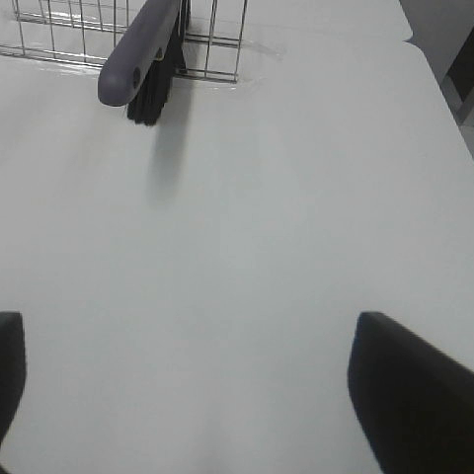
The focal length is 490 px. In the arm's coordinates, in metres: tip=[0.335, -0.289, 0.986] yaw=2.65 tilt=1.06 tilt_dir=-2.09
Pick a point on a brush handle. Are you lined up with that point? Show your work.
Brush handle: at (143, 41)
Going straight down, the gripper lands: below the image
Error right in the image ≈ -0.026 m
Error up in the image ≈ 0.320 m
Image right, in the arm's axes = (cos(yaw), sin(yaw)) = (cos(2.65), sin(2.65)) = (-0.882, 0.472)
Image up, in the arm's axes = (-sin(yaw), cos(yaw)) = (-0.472, -0.882)
Move = error right × image right + error up × image up = -0.026 × (-0.882, 0.472) + 0.320 × (-0.472, -0.882) = (-0.128, -0.295) m
Goal = tip + move = (0.335, -0.289) + (-0.128, -0.295) = (0.207, -0.584) m
Distance to move = √((-0.128)² + (-0.295)²) = 0.322 m
Lined up (within 0.02 m)? 0.322 ≥ 0.02, so no
